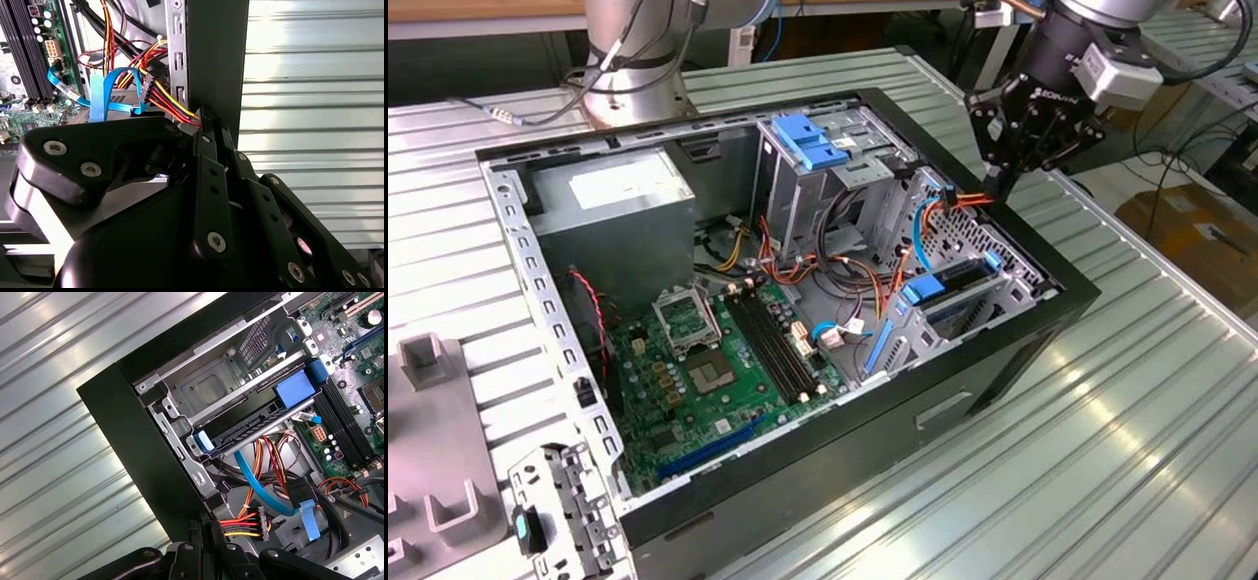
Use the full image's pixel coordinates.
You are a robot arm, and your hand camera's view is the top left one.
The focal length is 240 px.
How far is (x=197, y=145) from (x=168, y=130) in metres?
0.016

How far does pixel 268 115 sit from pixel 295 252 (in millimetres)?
306

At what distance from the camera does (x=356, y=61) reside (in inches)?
12.48

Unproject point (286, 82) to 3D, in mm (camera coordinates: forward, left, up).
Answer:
(333, -135, 85)

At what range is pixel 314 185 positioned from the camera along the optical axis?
0.429 meters

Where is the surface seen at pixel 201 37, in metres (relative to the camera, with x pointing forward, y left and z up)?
(0.143, -0.006, 0.064)

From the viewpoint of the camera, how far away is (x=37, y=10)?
0.877 ft

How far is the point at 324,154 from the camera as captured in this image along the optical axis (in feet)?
1.294

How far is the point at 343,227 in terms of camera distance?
481mm

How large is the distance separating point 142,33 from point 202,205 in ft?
0.917

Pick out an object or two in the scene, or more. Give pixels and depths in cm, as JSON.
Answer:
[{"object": "rounded black link", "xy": [90, 155], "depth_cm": 7.7}]

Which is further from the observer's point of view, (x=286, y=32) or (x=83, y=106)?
(x=83, y=106)

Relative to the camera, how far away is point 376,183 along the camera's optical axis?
42.3 cm

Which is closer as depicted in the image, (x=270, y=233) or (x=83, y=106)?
(x=270, y=233)

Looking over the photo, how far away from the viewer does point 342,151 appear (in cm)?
39.2

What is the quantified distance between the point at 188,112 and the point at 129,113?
0.388 feet

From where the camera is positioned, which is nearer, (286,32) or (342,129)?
(286,32)

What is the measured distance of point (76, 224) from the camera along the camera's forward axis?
0.068 meters
